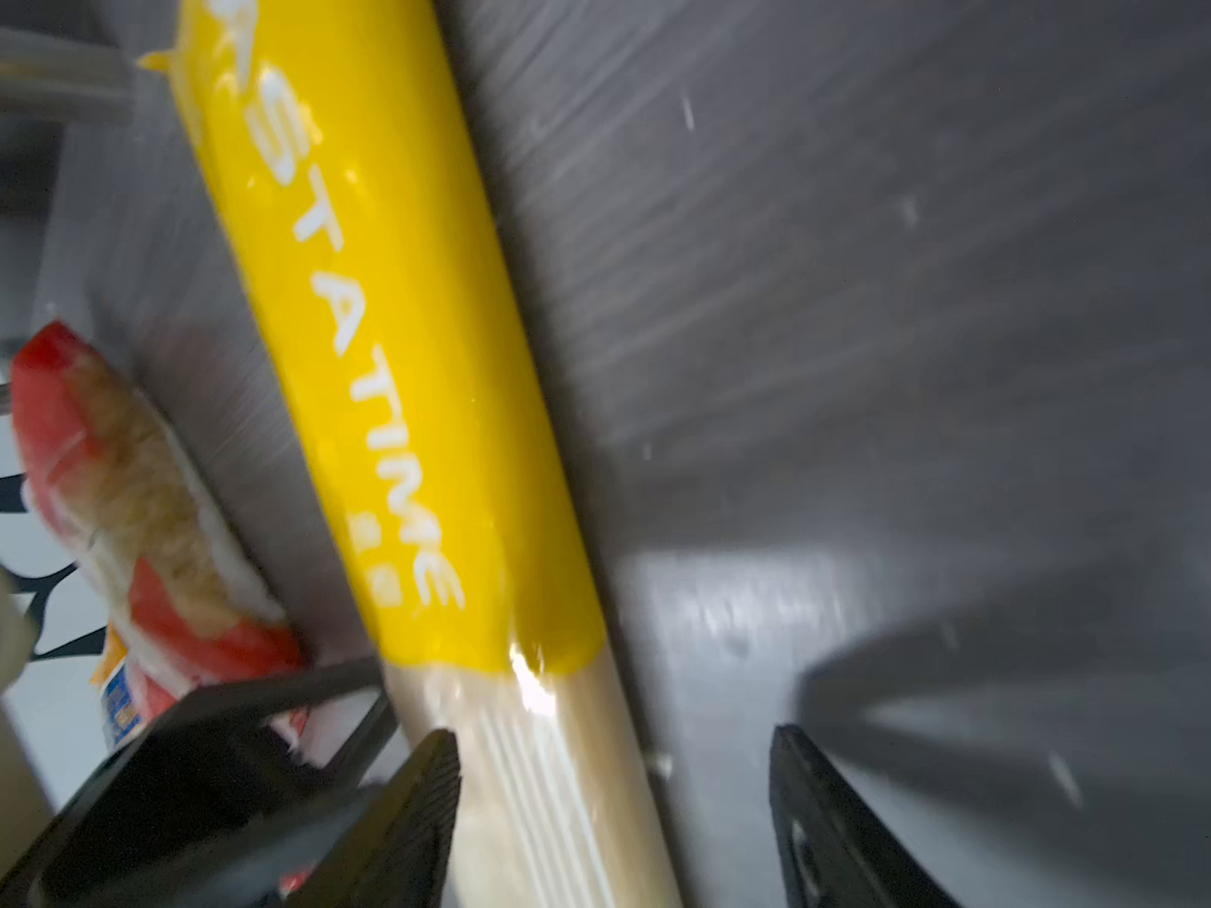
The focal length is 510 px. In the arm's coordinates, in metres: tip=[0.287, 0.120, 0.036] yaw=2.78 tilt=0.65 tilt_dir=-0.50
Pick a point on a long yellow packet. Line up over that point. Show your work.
Long yellow packet: at (312, 89)
Going straight down, the gripper lands at: (676, 666)
Error right in the picture ≈ -0.059 m
Error up in the picture ≈ 0.104 m
Picture right, in the arm's axes = (cos(yaw), sin(yaw)) = (cos(2.78), sin(2.78)) = (-0.935, 0.354)
Picture up, in the arm's axes = (-sin(yaw), cos(yaw)) = (-0.354, -0.935)
Move = error right × picture right + error up × picture up = -0.059 × (-0.935, 0.354) + 0.104 × (-0.354, -0.935) = (0.018, -0.118) m
Target = tip + move = (0.287, 0.120) + (0.018, -0.118) = (0.305, 0.002) m
Length of the move = √(0.018² + (-0.118)²) = 0.119 m
Lined up before moving (within 0.02 m)? 0.119 ≥ 0.02, so no
